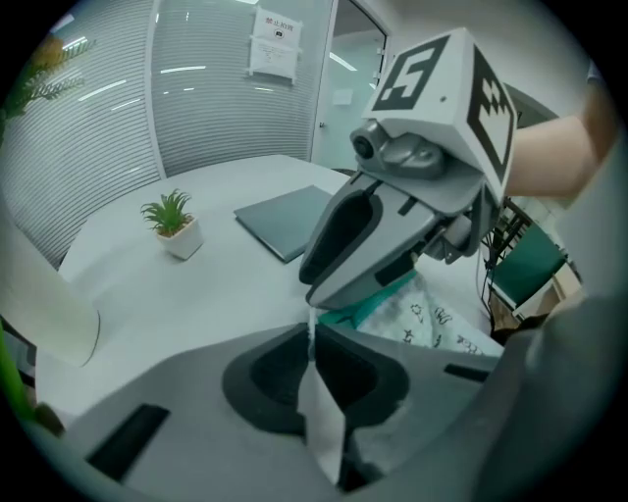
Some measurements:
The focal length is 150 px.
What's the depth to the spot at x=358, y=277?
Roughly 10.0 cm from the viewpoint.
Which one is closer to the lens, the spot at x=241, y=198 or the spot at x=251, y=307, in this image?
It looks like the spot at x=251, y=307 is nearer.
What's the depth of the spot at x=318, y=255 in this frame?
Somewhere near 13.7 cm.
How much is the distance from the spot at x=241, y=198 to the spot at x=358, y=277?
It's about 31.7 cm.
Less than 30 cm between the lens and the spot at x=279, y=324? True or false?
true
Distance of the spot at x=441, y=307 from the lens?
12.6 cm.
